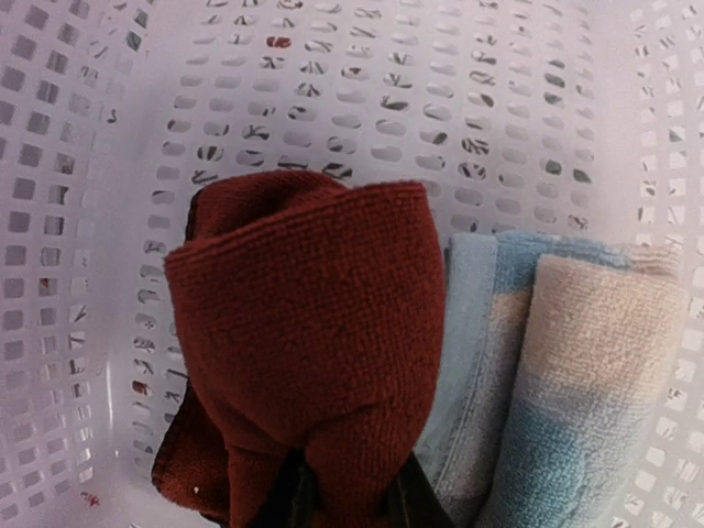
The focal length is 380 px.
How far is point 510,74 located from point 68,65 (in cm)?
18.1

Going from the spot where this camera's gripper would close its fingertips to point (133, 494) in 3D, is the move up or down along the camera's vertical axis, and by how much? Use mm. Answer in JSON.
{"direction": "down", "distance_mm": 62}

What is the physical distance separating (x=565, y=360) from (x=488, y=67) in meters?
0.112

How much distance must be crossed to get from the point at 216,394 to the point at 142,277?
3.03 inches

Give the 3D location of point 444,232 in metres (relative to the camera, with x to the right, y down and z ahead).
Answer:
(0.034, -0.009, 0.131)

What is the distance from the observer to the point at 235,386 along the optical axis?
0.071m

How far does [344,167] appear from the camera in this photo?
0.130 metres

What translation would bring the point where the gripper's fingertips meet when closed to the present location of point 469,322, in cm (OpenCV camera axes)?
(3.5, -3.3, 1.1)

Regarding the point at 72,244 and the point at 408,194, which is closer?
the point at 408,194

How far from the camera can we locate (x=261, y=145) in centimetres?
12.9

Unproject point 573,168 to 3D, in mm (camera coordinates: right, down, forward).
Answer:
(91, -37, 131)

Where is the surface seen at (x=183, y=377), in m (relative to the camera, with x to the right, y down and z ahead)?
(-0.065, 0.046, 0.132)

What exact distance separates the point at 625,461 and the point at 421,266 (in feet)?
0.266

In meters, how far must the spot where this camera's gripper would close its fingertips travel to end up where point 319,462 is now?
0.028

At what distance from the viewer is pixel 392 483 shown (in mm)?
65

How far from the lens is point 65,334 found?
0.407 ft

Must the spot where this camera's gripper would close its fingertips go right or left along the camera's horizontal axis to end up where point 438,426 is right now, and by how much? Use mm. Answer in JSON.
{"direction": "right", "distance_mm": 27}

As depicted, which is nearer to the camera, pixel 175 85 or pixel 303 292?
pixel 303 292

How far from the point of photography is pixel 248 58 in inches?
5.03

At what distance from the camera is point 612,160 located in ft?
0.432

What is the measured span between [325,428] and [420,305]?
3.1 centimetres

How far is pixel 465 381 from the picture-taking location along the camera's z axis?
10.3 centimetres

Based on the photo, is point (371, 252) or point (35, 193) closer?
point (371, 252)

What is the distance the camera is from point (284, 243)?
68 millimetres

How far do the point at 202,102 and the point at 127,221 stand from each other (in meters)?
0.055
